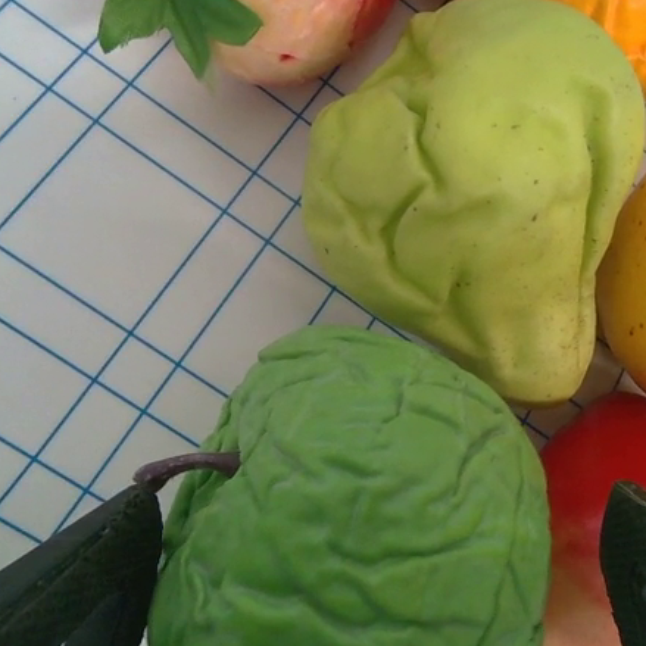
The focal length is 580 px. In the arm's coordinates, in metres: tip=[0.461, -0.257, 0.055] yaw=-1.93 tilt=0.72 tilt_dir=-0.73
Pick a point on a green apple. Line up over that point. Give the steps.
Green apple: at (331, 608)
Where the gripper would land: (381, 514)
Offset right in the image ≈ -0.015 m
Offset up in the image ≈ -0.006 m
Image right, in the arm's axes = (cos(yaw), sin(yaw)) = (cos(-1.93), sin(-1.93)) = (-0.352, -0.936)
Image up, in the arm's axes = (-sin(yaw), cos(yaw)) = (0.936, -0.352)
Move = offset right × image right + offset up × image up = -0.015 × (-0.352, -0.936) + (-0.006) × (0.936, -0.352) = (0.000, 0.016) m
Target = tip + move = (0.461, -0.257) + (0.000, 0.016) = (0.461, -0.241) m
Distance to move = √(0.000² + 0.016²) = 0.016 m
Lined up already (within 0.02 m)? 0.016 < 0.02, so yes
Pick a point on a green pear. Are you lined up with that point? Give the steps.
Green pear: at (493, 196)
Where the gripper would land: (381, 514)
Offset right in the image ≈ 0.014 m
Offset up in the image ≈ 0.050 m
Image right, in the arm's axes = (cos(yaw), sin(yaw)) = (cos(-1.93), sin(-1.93)) = (-0.352, -0.936)
Image up, in the arm's axes = (-sin(yaw), cos(yaw)) = (0.936, -0.352)
Move = offset right × image right + offset up × image up = 0.014 × (-0.352, -0.936) + 0.050 × (0.936, -0.352) = (0.042, -0.031) m
Target = tip + move = (0.461, -0.257) + (0.042, -0.031) = (0.503, -0.288) m
Distance to move = √(0.042² + (-0.031)²) = 0.052 m
Lined up (within 0.02 m)? 0.052 ≥ 0.02, so no
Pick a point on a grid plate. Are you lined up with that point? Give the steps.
Grid plate: at (37, 225)
Where the gripper would land: (381, 514)
Offset right in the image ≈ -0.065 m
Offset up in the image ≈ 0.058 m
Image right, in the arm's axes = (cos(yaw), sin(yaw)) = (cos(-1.93), sin(-1.93)) = (-0.352, -0.936)
Image up, in the arm's axes = (-sin(yaw), cos(yaw)) = (0.936, -0.352)
Move = offset right × image right + offset up × image up = -0.065 × (-0.352, -0.936) + 0.058 × (0.936, -0.352) = (0.077, 0.040) m
Target = tip + move = (0.461, -0.257) + (0.077, 0.040) = (0.538, -0.217) m
Distance to move = √(0.077² + 0.040²) = 0.087 m
Lined up (within 0.02 m)? 0.087 ≥ 0.02, so no
